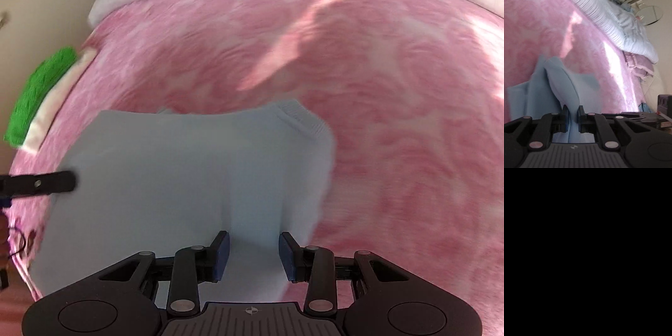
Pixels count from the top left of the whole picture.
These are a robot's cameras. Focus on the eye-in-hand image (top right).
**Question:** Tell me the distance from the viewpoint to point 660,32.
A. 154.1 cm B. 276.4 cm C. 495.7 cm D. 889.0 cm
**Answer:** A.

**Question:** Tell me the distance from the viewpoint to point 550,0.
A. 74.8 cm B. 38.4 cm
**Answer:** B.

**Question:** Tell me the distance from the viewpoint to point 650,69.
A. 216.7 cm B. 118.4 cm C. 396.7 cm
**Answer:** B.

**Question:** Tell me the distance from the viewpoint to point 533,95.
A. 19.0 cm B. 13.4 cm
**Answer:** A.

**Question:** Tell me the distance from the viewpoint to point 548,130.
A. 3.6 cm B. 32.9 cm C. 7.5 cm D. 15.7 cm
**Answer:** C.

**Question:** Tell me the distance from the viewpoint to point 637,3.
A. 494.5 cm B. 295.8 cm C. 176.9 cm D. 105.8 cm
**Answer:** C.

